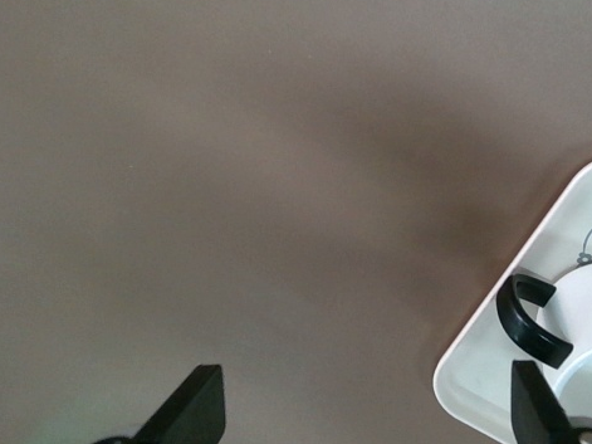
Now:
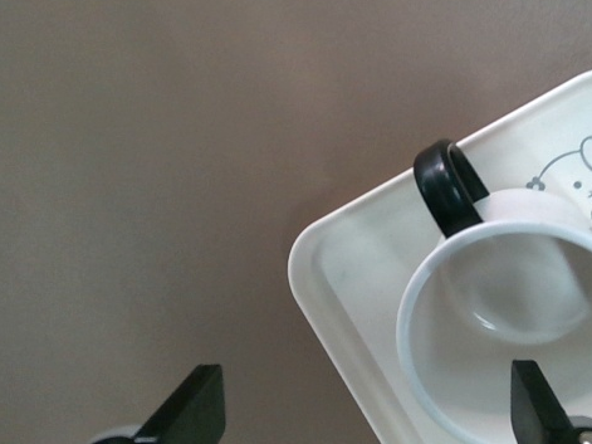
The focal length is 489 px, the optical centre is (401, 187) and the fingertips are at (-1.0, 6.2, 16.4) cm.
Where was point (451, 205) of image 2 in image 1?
[544, 344]
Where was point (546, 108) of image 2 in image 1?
[563, 205]
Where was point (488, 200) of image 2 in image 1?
[559, 296]
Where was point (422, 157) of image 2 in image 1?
[503, 312]
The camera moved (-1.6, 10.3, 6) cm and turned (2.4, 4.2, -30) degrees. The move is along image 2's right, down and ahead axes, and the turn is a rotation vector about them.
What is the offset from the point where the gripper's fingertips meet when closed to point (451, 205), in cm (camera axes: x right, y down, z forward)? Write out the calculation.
In image 1: (544, 344)
Lens distortion: small
Corrected for the turn = (544, 344) rotated by (-2.4, -4.2, 30) degrees = (407, 406)
Parallax in y = 406 − 205 = 201 px
Pixels from centre = 406 − 187 = 219 px
Depth = (focal length × move down − pixels from centre × move ahead) ÷ parallax = (489 × 10.3 − 219 × 6) ÷ 201 = (5036.7 − 1314) ÷ 201 = 3722.7 ÷ 201 = 18.5 cm
Right of the camera = (x − centre x) × depth ÷ focal length = (451 − 401) × 18.5 ÷ 489 = 1.9 cm
Down from the camera = (y − centre y) × depth ÷ focal length = (205 − 187) × 18.5 ÷ 489 = 0.7 cm
Offset = (right, down, depth) − fingertips = (1.9, 0.7, 18.5) − (-1.0, 6.2, 16.4) = (2.9, -5.5, 2.1) cm
Would closing now pinch that exact spot? no
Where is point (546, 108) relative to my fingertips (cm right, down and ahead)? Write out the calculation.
In image 1: (563, 205)
Lens distortion: small
Corrected for the turn = (563, 205) rotated by (-2.4, -4.2, 30) degrees = (491, 293)
Parallax in y = 293 − 108 = 185 px
Pixels from centre = 293 − 187 = 106 px
Depth = (focal length × move down − pixels from centre × move ahead) ÷ parallax = (489 × 10.3 − 106 × 6) ÷ 185 = (5036.7 − 636) ÷ 185 = 4400.7 ÷ 185 = 23.8 cm
Right of the camera = (x − centre x) × depth ÷ focal length = (546 − 401) × 23.8 ÷ 489 = 7.1 cm
Down from the camera = (y − centre y) × depth ÷ focal length = (108 − 187) × 23.8 ÷ 489 = -3.8 cm
Offset = (right, down, depth) − fingertips = (7.1, -3.8, 23.8) − (-1.0, 6.2, 16.4) = (8.1, -10.0, 7.4) cm
Would closing now pinch that exact spot? no
